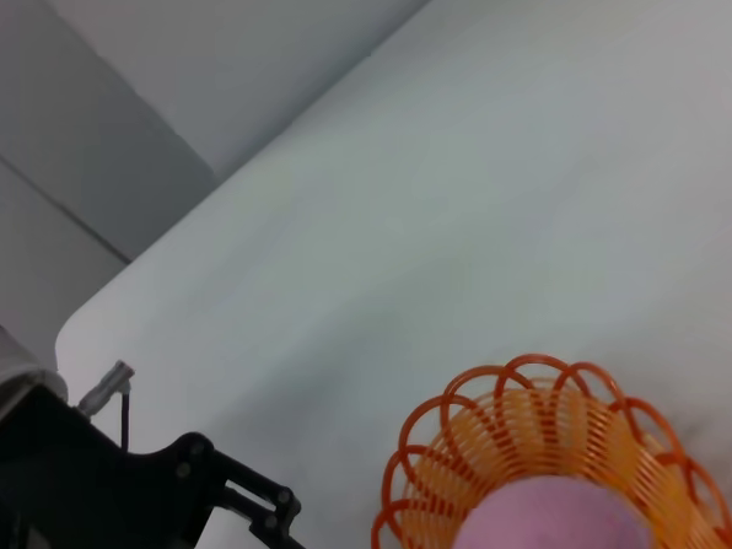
Measured from the camera, the spot at <468, 273> is 42.1 cm away.
The distance between the lens and the spot at <631, 198> is 38.9 cm.
Along the camera's viewing axis, the spot at <264, 139> is 68.9 cm out.
The range offset of the spot at <249, 344> beyond the spot at <721, 195> is 13.6 cm.
Out of the spot at <89, 253> and the spot at <278, 254>, the one further from the camera is the spot at <89, 253>.
